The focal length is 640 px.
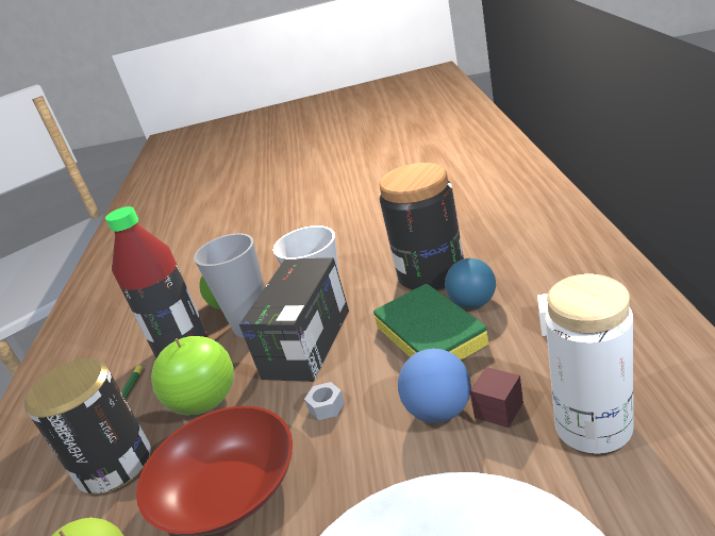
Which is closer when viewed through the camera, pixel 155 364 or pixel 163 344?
pixel 155 364

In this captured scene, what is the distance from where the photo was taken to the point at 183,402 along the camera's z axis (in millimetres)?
640

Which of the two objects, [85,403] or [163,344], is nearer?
[85,403]

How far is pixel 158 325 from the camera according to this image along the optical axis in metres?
0.726

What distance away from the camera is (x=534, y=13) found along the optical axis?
47.22 inches

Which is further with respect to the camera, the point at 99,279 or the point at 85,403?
the point at 99,279

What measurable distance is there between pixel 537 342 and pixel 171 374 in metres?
0.367

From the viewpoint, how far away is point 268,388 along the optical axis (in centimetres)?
68.8

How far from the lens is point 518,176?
38.63 inches

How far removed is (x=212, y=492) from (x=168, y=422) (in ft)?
0.419

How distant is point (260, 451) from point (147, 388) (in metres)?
0.201

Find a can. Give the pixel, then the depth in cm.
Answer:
(88, 425), 57.3 cm

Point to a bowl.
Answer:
(215, 471)

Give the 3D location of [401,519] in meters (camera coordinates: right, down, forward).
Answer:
(0.034, 0.196, 0.500)

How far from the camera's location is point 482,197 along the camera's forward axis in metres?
0.949

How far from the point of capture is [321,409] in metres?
0.623

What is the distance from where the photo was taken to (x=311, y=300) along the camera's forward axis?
67.9 cm

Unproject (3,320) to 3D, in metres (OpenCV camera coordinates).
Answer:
(-0.799, 0.119, 1.482)

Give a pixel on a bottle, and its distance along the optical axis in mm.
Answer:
[151,283], 701 mm

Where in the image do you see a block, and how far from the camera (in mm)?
(497, 397), 555 mm

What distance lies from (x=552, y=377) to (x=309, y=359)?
10.32 inches
